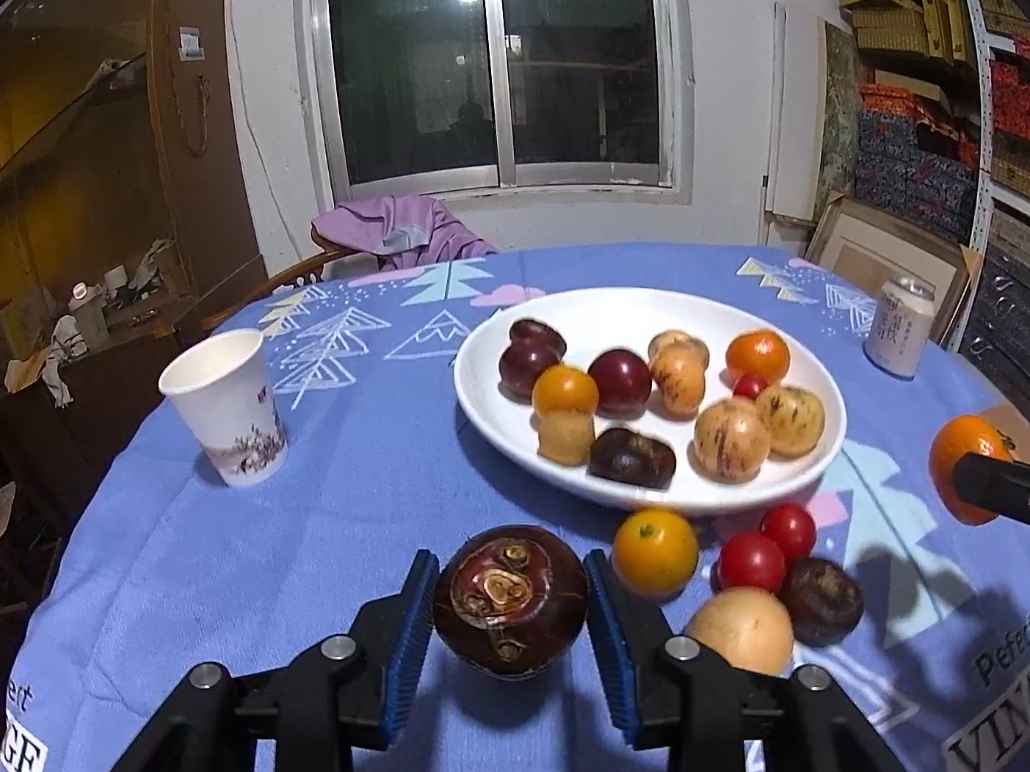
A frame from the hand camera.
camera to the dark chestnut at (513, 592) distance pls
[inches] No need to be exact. 4 inches.
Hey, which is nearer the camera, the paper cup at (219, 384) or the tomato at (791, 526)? The tomato.
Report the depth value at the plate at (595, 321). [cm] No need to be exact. 36 centimeters.
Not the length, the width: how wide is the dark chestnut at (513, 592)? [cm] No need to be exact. 4 centimeters.
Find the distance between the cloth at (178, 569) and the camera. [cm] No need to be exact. 20 centimeters.
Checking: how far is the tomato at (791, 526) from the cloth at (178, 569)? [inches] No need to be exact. 13 inches.
